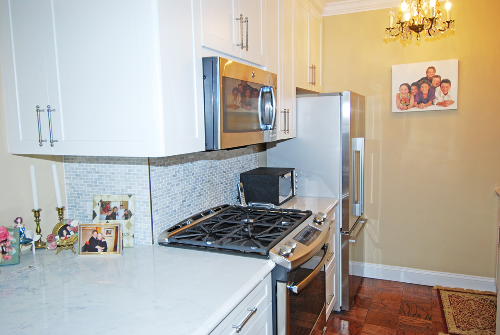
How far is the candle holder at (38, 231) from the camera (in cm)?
185.9
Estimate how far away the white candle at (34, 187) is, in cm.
183.8
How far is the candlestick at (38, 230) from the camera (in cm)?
185.9
